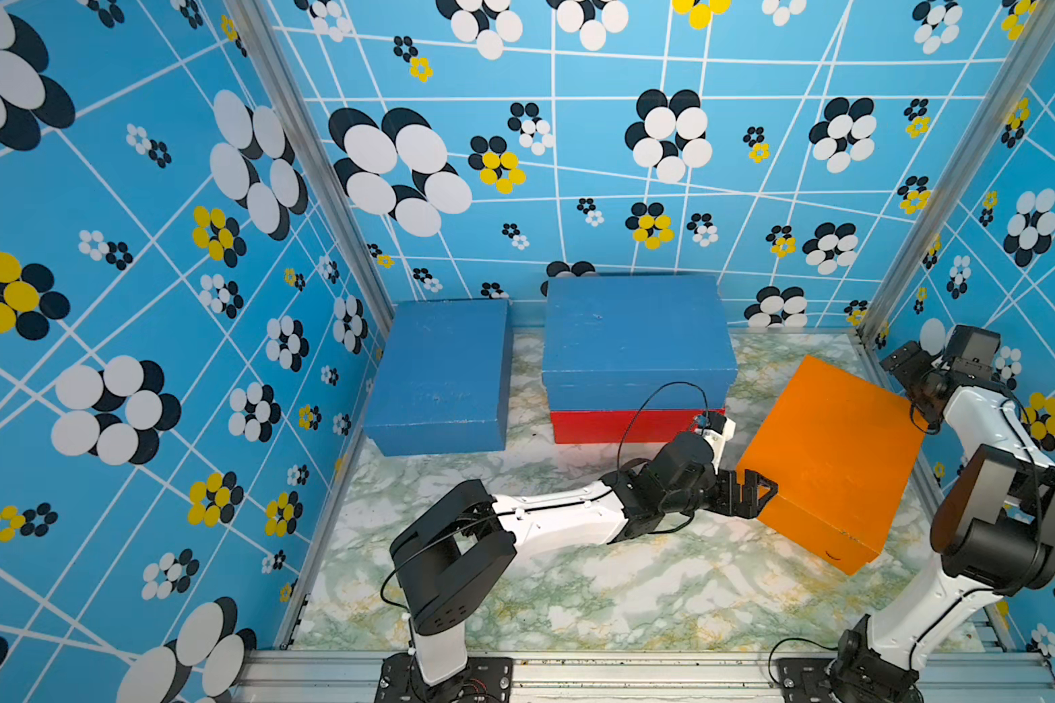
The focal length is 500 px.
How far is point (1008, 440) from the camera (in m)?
0.539
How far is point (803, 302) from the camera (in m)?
1.207
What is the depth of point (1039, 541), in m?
0.483
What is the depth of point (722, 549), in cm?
88.9
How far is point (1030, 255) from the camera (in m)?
0.802
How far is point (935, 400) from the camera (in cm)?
72.1
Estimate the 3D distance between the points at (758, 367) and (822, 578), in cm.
47.8
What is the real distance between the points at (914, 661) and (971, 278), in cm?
70.3
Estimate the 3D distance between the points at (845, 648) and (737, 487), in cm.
25.7
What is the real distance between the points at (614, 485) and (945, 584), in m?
0.378
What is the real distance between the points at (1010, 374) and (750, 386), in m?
0.455
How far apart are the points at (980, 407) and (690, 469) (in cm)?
36.3
